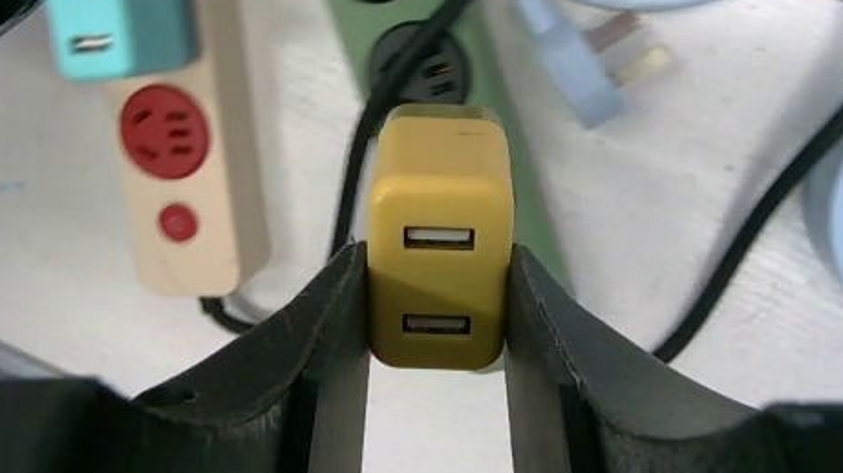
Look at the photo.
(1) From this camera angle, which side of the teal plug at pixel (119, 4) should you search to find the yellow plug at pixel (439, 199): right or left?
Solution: Right.
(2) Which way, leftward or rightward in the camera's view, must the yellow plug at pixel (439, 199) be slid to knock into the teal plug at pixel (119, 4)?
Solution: Leftward.
